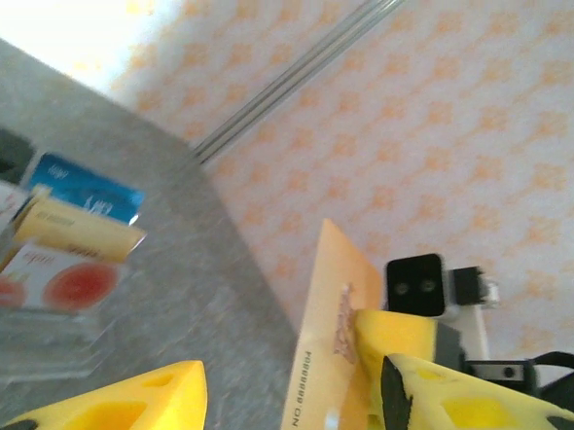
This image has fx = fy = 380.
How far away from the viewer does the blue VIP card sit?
about 0.280 m
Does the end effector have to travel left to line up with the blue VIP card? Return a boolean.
true
